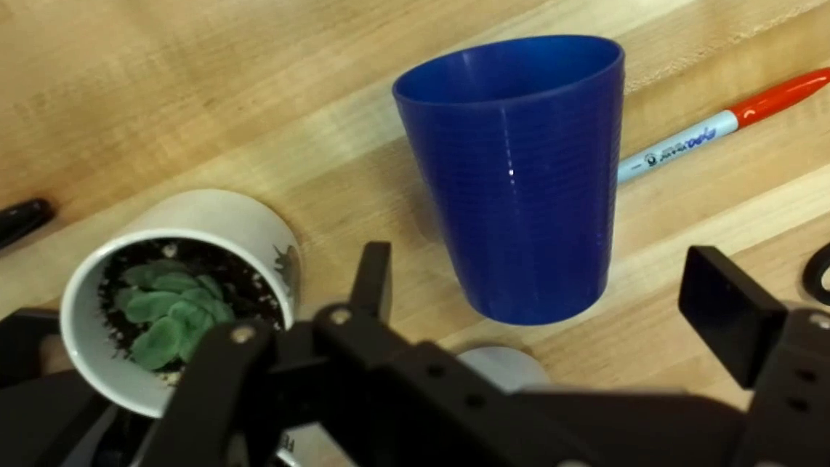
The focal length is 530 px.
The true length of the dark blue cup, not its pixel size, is 11.2 cm.
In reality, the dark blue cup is 6.8 cm wide.
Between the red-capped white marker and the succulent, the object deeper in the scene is the red-capped white marker.
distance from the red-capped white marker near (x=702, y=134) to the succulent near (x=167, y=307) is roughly 24.0 cm
